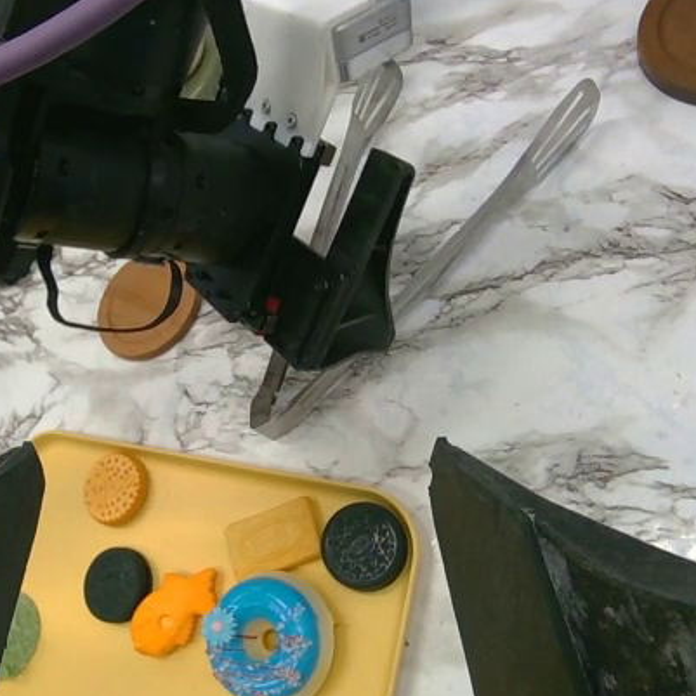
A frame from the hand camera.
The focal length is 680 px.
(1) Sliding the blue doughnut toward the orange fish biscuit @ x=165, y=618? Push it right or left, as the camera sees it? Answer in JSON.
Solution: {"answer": "left"}
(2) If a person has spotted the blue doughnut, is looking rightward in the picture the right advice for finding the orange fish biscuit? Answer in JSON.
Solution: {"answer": "no"}
